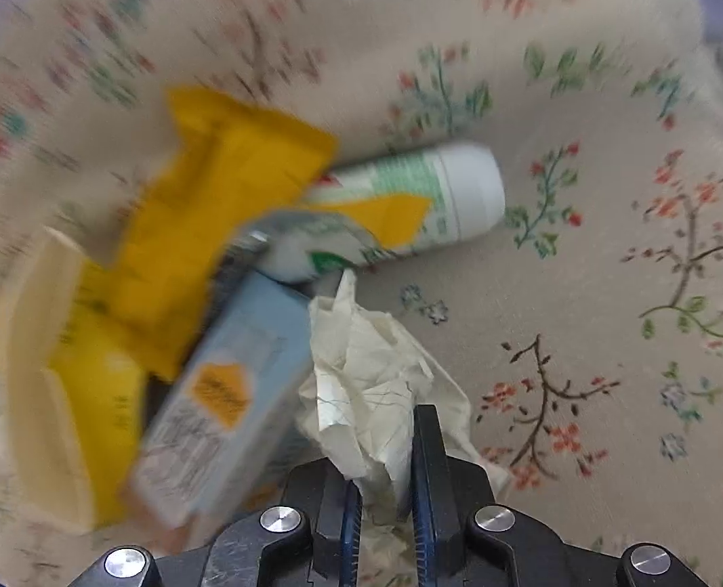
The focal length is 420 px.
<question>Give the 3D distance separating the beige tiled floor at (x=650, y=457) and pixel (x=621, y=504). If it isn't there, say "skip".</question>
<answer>skip</answer>
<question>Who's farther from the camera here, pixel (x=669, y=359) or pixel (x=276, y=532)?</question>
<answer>Pixel (x=669, y=359).</answer>
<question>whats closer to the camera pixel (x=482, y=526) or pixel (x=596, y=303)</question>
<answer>Pixel (x=482, y=526).</answer>
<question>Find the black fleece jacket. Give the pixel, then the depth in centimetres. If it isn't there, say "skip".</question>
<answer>skip</answer>
